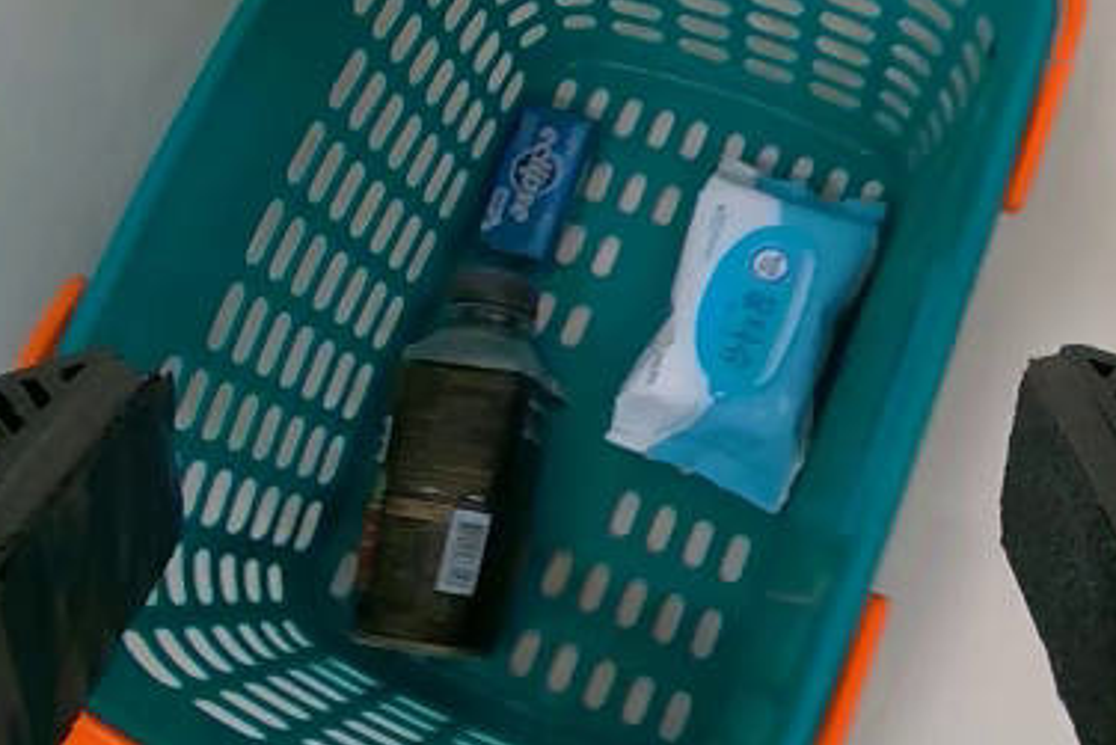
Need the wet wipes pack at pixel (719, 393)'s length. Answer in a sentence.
The maximum extent of the wet wipes pack at pixel (719, 393) is roughly 0.138 m.
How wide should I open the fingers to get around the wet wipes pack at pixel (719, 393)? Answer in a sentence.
The wet wipes pack at pixel (719, 393) is roughly 0.071 m across.
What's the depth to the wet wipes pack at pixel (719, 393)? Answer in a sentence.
The photo places the wet wipes pack at pixel (719, 393) at a depth of 0.495 m.
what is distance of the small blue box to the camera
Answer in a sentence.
The small blue box is at a depth of 0.565 m.
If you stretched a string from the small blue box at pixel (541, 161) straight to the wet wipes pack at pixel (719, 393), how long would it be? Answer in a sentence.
The real-world distance between the small blue box at pixel (541, 161) and the wet wipes pack at pixel (719, 393) is approximately 0.152 m.
